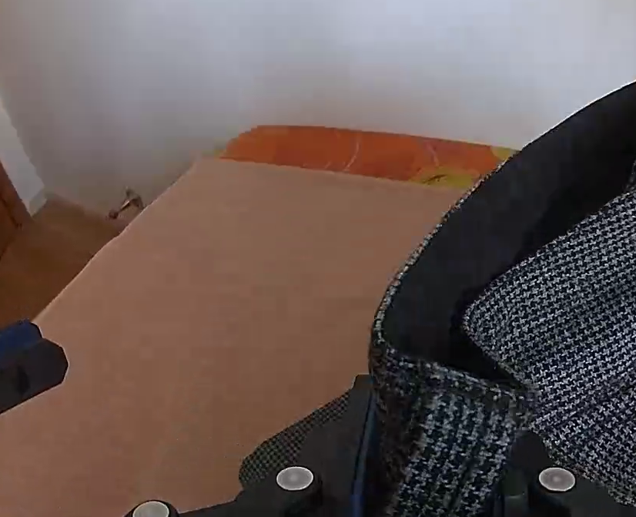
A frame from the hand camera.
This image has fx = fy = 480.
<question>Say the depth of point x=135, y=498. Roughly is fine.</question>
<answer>~10 inches</answer>
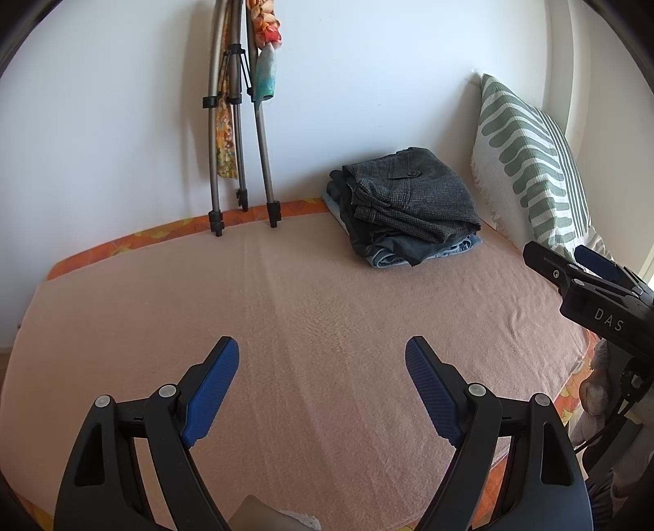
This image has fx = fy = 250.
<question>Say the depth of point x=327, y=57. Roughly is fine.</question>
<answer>~14 inches</answer>
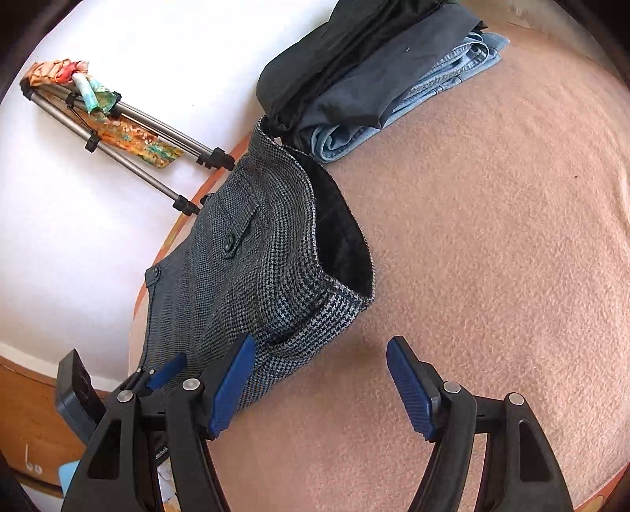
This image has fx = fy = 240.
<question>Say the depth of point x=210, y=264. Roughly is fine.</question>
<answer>~9 inches</answer>
